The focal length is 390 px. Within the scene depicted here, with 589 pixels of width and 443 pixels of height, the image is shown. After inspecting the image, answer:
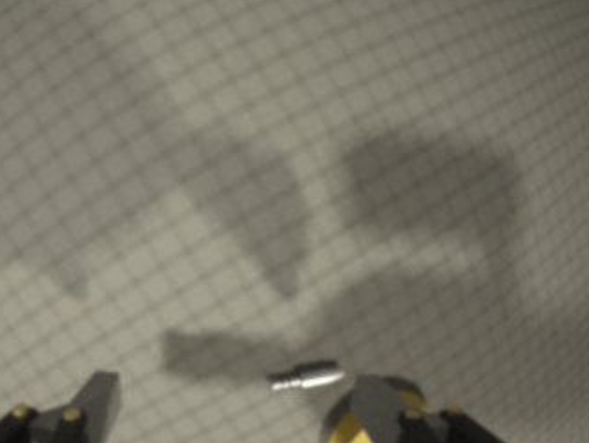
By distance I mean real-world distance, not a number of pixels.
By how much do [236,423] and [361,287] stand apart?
0.090 m

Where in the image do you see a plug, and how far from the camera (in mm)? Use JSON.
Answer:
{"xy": [312, 378], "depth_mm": 170}

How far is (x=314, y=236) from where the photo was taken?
6.83 inches

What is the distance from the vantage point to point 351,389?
0.603ft

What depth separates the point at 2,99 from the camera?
0.136m

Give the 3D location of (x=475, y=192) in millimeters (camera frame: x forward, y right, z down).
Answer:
(193, 95, -18)

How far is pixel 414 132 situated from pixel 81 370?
195 millimetres

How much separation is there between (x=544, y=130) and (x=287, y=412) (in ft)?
0.719

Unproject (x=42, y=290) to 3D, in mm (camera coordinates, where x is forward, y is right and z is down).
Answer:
(146, -111, 28)

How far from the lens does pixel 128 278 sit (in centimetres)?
15.5

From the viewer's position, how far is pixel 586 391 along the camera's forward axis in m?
0.239

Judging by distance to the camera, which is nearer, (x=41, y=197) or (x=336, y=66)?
(x=41, y=197)

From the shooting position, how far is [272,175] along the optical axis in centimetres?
16.8

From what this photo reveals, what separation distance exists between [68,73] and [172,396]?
0.513ft

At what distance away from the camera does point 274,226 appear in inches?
6.65

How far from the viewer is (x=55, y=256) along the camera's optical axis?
5.77 inches
